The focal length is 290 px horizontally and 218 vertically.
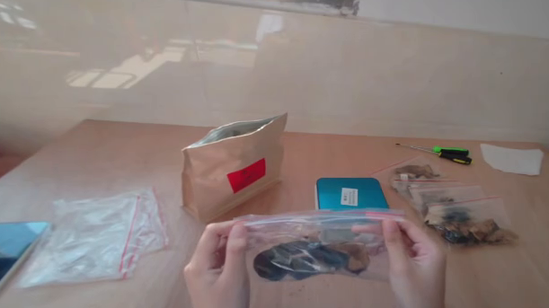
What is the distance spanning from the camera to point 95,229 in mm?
511

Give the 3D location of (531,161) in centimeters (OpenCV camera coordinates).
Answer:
(66.0, 3.0, 62.0)

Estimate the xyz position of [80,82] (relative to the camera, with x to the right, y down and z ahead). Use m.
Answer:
(-1.291, -0.667, 2.298)

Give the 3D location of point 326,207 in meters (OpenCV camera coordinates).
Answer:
(0.096, 0.128, 0.519)

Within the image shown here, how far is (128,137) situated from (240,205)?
1.245ft

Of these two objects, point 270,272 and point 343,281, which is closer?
point 270,272

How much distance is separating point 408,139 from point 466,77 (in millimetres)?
252

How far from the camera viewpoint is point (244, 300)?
0.875ft

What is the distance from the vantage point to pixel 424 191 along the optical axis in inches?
20.63

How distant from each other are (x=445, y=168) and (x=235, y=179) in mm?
474

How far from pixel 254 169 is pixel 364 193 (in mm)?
221

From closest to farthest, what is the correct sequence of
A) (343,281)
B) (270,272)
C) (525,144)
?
(270,272) < (343,281) < (525,144)

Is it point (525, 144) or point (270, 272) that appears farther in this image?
point (525, 144)

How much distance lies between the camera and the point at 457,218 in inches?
18.47

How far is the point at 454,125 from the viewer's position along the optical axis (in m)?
0.68

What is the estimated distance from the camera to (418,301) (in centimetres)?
23.2

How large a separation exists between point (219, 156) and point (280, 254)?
0.627ft

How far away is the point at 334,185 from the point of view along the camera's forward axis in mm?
550

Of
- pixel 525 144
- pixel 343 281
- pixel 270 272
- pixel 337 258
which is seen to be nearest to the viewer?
pixel 337 258

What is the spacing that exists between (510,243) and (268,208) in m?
0.45

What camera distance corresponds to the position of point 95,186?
629 millimetres

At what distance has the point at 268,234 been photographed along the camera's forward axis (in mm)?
305
